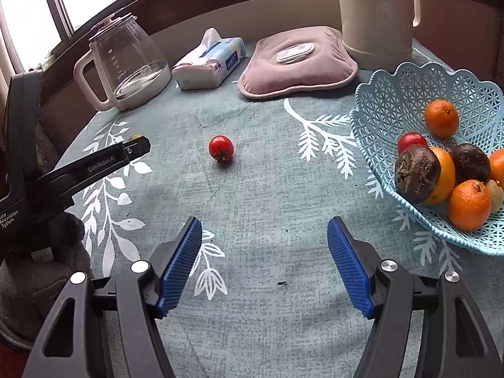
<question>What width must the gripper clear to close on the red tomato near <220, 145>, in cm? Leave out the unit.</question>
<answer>2.6</answer>
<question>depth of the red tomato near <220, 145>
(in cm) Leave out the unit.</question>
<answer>22.9</answer>
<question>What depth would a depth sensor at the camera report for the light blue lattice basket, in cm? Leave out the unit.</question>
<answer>20.3</answer>
